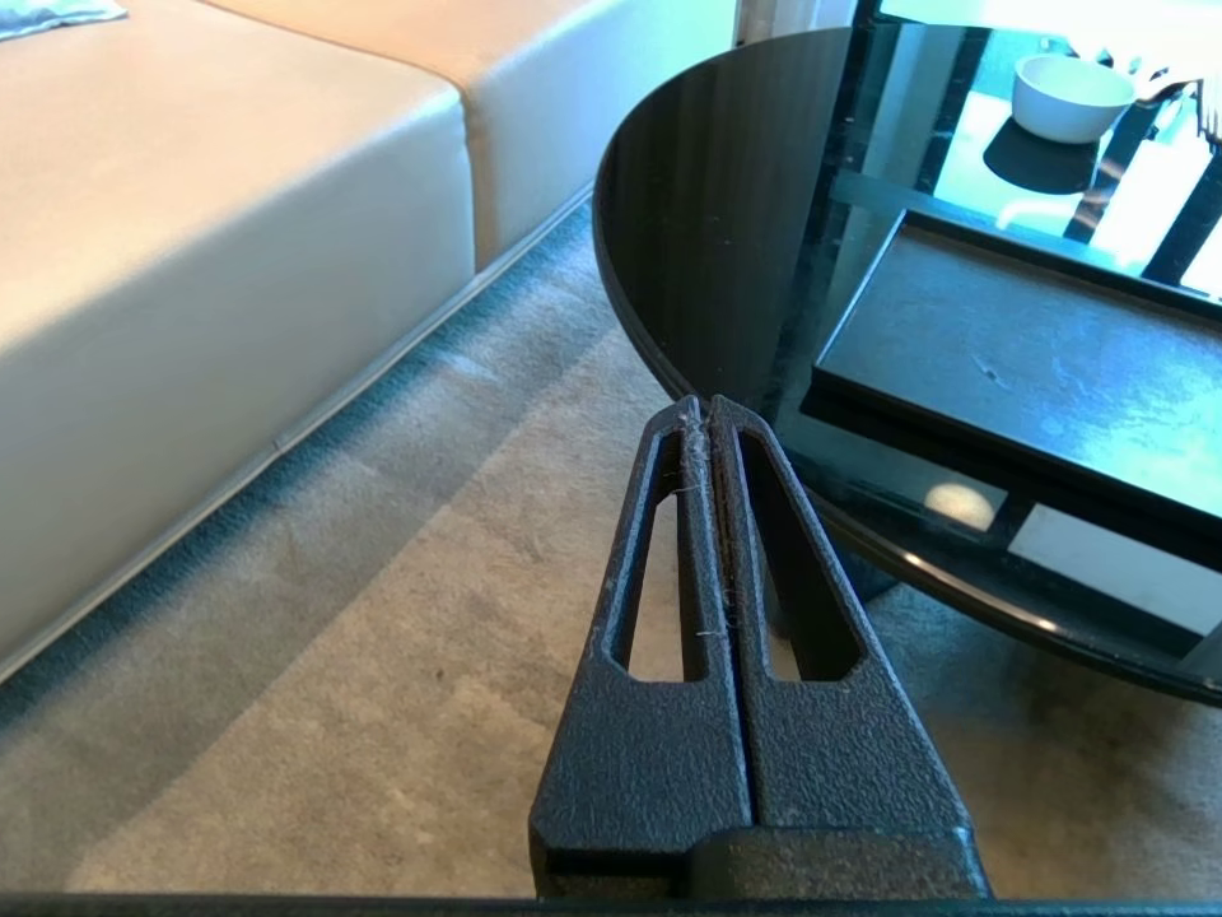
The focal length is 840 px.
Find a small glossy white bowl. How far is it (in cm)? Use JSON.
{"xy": [1071, 93], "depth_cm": 86.7}
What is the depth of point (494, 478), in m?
1.082
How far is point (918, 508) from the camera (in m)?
0.495
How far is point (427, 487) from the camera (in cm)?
106.6
